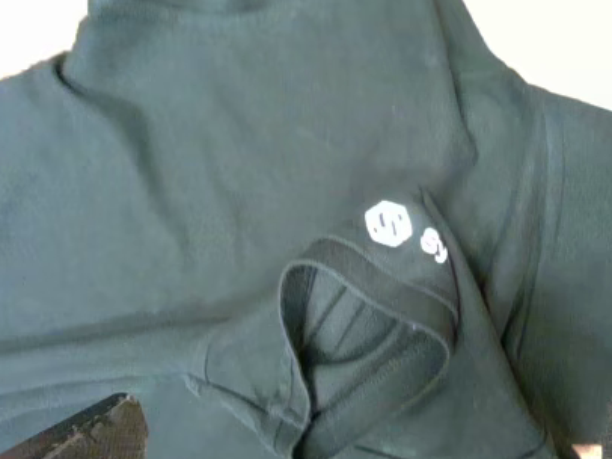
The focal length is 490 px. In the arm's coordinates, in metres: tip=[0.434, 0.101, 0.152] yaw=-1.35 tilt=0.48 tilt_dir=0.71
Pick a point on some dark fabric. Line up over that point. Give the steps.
Dark fabric: pixel (140, 257)
Where the gripper would land: (443, 317)
Offset right in the image ≈ -0.182 m
Offset up in the image ≈ 0.024 m
Image right, in the arm's axes = (cos(yaw), sin(yaw)) = (cos(-1.35), sin(-1.35)) = (0.219, -0.976)
Image up, in the arm's axes = (-sin(yaw), cos(yaw)) = (0.976, 0.219)
Move = offset right × image right + offset up × image up = -0.182 × (0.219, -0.976) + 0.024 × (0.976, 0.219) = (-0.016, 0.183) m
Goal = tip + move = (0.434, 0.101) + (-0.016, 0.183) = (0.418, 0.284) m
Length of the move = √((-0.016)² + 0.183²) = 0.184 m
Lined up to begin with (within 0.02 m)? 0.184 ≥ 0.02, so no
